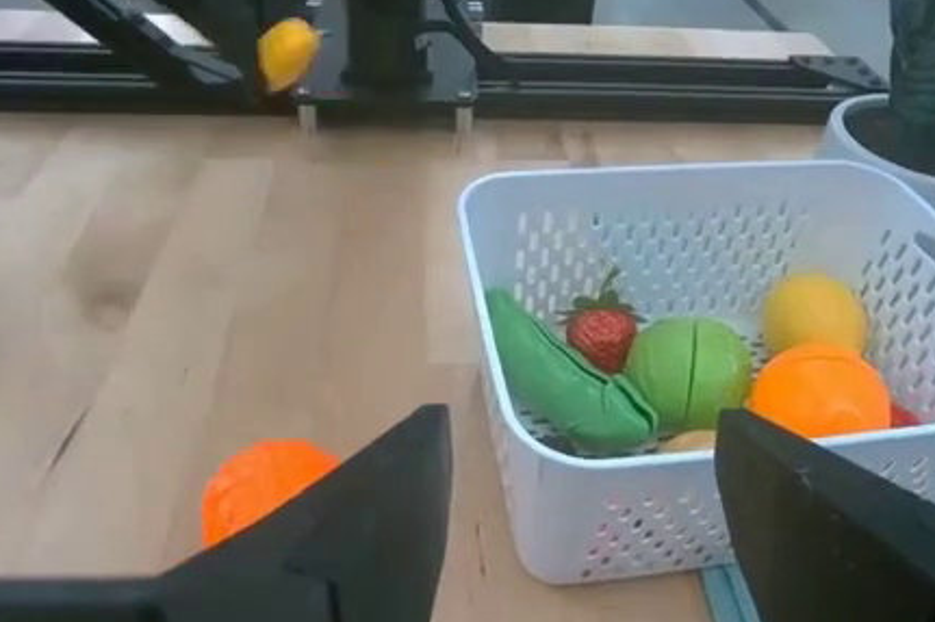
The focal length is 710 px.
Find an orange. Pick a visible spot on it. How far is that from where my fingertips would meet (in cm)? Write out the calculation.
Where the fingertips would meet: pixel (580, 457), depth ~ 10.9 cm
Orange: pixel (276, 469), depth ~ 23.9 cm
Forward = object depth - fingertip depth = 23.9 - 10.9 = 13.0 cm
Right of the fingertips ~ -9.0 cm
Down from the fingertips ~ 2.6 cm
Distance = sqrt(forward**2 + right**2 + down**2) = sqrt(13.0**2 + (-9.0)**2 + 2.6**2) = 16.0 cm
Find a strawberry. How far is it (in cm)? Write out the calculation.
Location: (604, 321)
Edges: (586, 297), (628, 353)
Size in the image = sqrt((628 - 586)**2 + (353 - 297)**2) = 70 px
True size ~ 3.0 cm
Depth = focal length * true size / size in the image = 710 * 3.0 / 70 = 30.4 cm
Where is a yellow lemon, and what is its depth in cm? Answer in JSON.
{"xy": [814, 313], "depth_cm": 30.8}
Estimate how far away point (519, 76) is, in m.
0.53
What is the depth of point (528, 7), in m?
2.26
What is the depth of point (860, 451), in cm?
20.3
